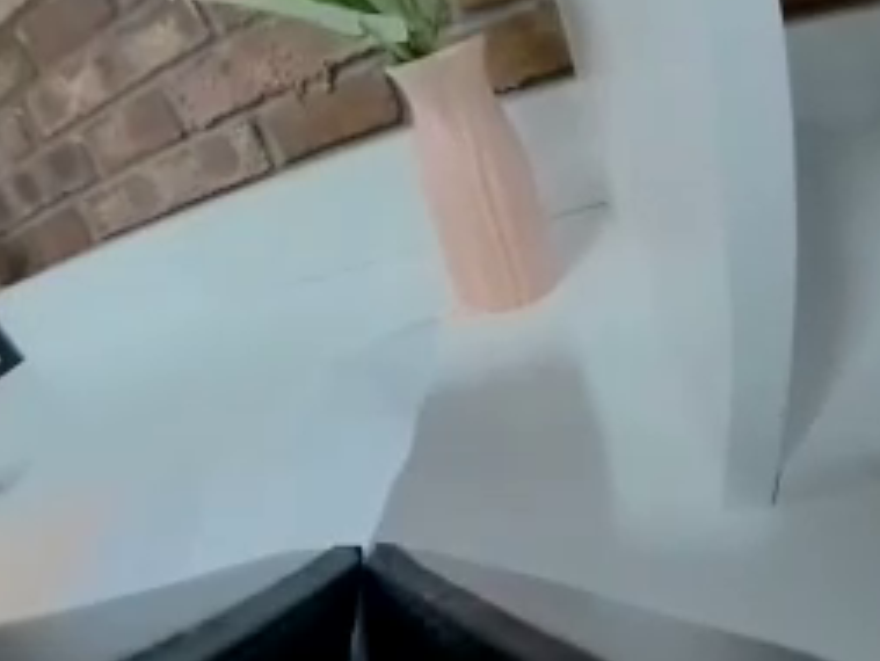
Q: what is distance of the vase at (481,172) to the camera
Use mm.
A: roughly 226 millimetres
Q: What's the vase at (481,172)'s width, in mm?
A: roughly 51 millimetres
